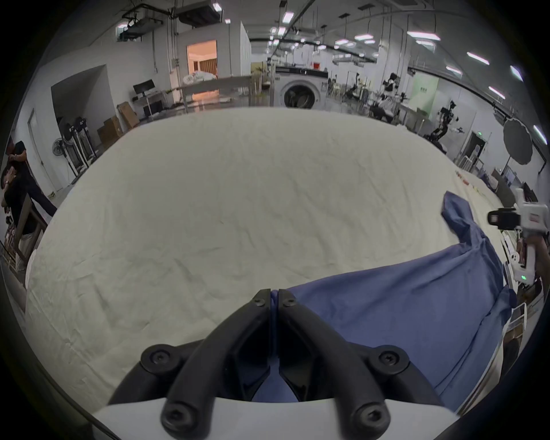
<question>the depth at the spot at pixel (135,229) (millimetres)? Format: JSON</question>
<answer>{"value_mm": 196}</answer>
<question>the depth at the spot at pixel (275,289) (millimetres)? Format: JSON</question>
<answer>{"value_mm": 163}</answer>
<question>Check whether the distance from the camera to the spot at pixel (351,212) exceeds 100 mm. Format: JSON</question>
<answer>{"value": true}</answer>
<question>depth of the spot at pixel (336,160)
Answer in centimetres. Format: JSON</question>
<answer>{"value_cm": 34.0}</answer>
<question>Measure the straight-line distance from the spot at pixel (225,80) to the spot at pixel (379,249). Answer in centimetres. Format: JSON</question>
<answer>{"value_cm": 185.4}</answer>
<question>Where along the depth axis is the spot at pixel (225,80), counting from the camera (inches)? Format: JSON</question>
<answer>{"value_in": 46.2}</answer>
